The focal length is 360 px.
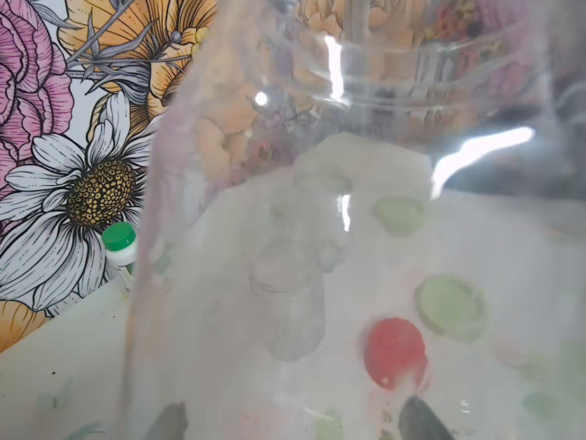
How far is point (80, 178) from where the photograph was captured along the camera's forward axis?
1.607 ft

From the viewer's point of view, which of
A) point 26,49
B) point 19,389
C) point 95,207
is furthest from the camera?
point 95,207

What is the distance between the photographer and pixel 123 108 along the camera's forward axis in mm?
497

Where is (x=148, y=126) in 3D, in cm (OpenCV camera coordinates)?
(-21.3, -12.9, 53.0)

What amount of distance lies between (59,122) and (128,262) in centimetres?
18.4

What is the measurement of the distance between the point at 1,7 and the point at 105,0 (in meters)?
0.106

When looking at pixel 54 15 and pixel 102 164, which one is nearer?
pixel 54 15

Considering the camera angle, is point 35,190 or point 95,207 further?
point 95,207

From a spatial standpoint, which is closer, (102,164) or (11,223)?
(11,223)

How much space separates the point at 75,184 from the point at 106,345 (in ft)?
0.679

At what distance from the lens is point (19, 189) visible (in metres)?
0.443

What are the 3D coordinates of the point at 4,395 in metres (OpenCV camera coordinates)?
(-0.351, 0.200, 0.436)

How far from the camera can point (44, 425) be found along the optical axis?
0.407 meters

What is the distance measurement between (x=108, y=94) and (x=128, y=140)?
64 millimetres

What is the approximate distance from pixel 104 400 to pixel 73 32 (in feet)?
1.337

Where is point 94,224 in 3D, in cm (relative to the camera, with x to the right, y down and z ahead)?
(-28.9, 0.6, 52.5)

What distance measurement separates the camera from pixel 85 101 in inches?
18.17

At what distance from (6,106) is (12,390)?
1.042 ft

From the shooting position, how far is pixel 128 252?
0.477 m

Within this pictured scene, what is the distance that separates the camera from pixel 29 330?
0.511 m

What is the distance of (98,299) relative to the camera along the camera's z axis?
0.538 metres

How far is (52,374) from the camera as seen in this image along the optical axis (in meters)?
0.451

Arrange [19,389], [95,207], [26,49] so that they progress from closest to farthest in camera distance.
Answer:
[26,49]
[19,389]
[95,207]
